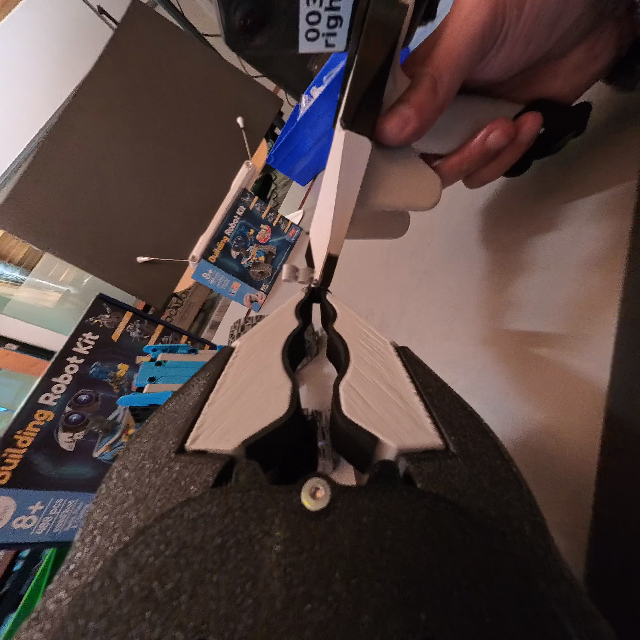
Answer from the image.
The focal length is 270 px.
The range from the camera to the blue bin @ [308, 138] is 0.53 m.
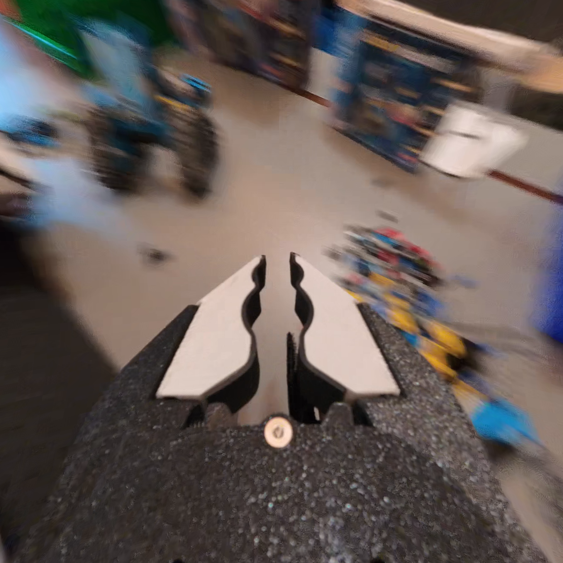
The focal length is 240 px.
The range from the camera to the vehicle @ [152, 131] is 0.29 m.
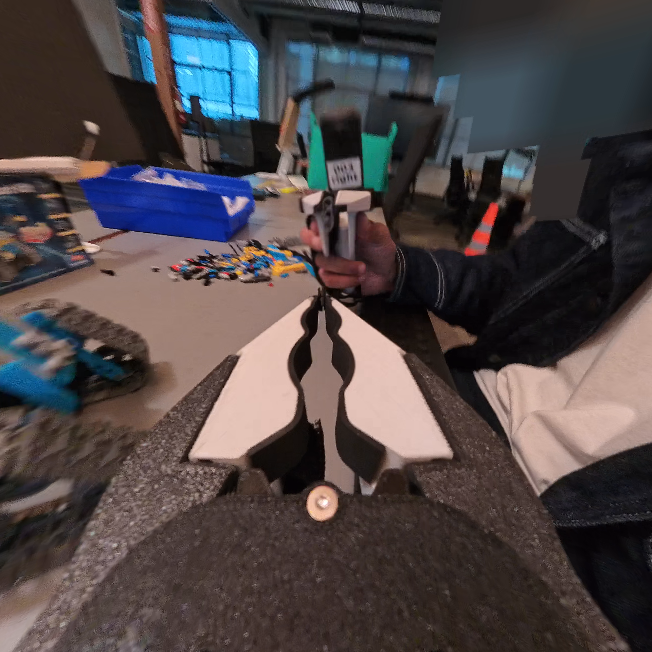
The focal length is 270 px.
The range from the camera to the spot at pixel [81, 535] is 0.16 m.
